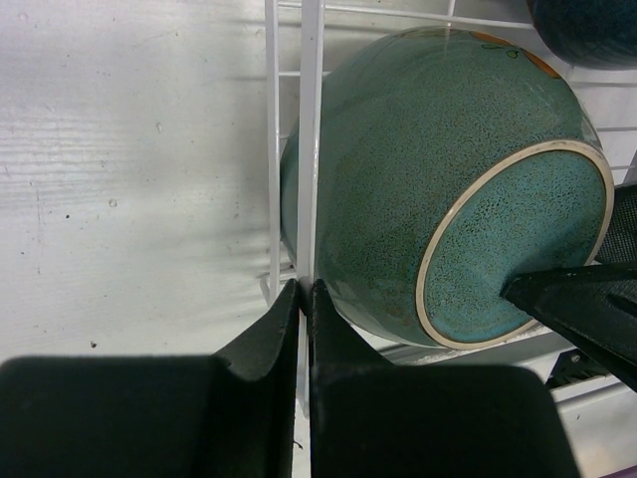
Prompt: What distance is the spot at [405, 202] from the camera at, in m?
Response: 0.132

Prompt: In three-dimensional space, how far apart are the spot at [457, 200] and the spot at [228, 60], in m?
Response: 0.135

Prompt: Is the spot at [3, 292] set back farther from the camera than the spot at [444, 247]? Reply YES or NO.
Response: YES

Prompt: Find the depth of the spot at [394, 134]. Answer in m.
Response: 0.134

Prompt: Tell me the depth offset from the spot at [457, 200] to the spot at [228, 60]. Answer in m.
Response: 0.063

